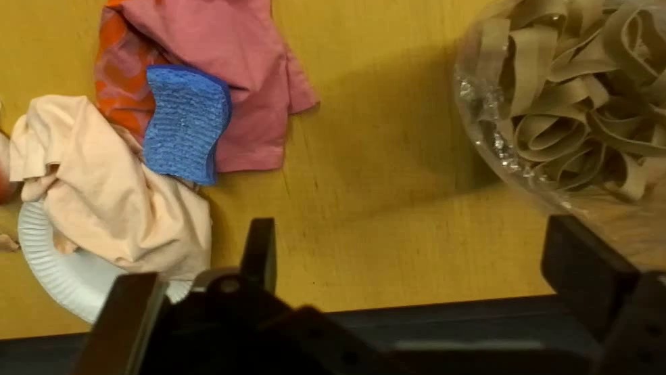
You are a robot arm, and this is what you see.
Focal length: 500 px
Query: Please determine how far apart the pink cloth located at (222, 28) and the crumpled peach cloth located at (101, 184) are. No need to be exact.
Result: 181 millimetres.
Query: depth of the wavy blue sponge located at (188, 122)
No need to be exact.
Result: 410 millimetres.
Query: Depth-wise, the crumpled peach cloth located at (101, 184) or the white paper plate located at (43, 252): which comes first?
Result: The crumpled peach cloth.
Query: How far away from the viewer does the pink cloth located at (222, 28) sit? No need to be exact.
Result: 404 millimetres.
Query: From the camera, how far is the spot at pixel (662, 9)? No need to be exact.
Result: 256 millimetres.
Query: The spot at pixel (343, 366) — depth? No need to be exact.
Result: 78 millimetres.
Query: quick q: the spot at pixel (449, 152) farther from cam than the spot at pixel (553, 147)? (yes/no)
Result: Yes.
